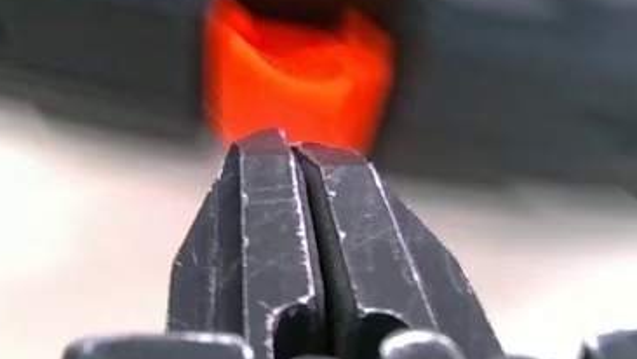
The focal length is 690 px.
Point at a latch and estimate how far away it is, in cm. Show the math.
Position in the image: (293, 72)
Endpoints: (203, 65), (395, 77)
Size in the image = sqrt((395 - 203)^2 + (77 - 65)^2) = 192 px
Real size ≈ 3.3 cm
Depth = focal length * real size / size in the image = 690 * 3.3 / 192 = 11.9 cm
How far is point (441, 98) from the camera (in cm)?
11.8
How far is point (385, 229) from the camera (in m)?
0.073
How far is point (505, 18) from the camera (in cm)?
10.8
